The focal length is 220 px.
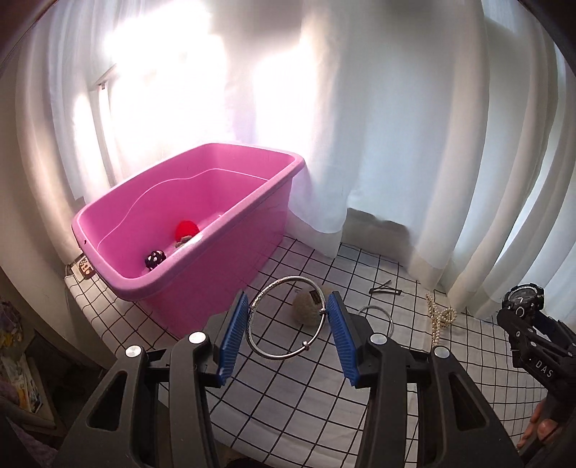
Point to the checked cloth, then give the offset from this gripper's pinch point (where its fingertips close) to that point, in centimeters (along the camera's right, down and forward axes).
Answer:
(288, 396), offset (0.1, 17.6, 11.7)

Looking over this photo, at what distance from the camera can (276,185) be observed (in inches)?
11.39

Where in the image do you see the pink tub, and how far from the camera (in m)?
[230, 252], 0.277 m

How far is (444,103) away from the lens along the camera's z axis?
0.780ft

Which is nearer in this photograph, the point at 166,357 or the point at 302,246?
the point at 166,357

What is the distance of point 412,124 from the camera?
0.300 metres

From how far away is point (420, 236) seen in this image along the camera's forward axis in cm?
36.2

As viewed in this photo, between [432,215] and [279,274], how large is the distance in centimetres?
29.8

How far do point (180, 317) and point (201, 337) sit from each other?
189 millimetres

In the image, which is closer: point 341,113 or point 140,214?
point 341,113

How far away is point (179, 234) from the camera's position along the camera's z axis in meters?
0.430

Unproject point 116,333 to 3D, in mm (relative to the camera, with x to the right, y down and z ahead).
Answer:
(-299, 161, 272)

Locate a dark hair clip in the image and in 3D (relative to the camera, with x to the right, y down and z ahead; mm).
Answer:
[384,289], at (187, 93, 395)

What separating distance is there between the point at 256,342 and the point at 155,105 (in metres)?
0.642

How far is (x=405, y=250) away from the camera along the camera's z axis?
1.384 ft

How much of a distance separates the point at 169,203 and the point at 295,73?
14.08 inches

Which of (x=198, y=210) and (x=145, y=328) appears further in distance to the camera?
(x=198, y=210)

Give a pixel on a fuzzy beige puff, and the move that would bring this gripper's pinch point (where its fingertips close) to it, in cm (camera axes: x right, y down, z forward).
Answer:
(305,311), offset (2.6, 7.1, 18.8)

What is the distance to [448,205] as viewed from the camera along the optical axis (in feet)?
0.911

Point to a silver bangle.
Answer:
(287,317)

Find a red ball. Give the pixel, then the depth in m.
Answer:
[185,229], 0.437 m

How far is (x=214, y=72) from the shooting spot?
321mm

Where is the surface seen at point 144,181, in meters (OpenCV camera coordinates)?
(-0.264, -0.109, 0.334)
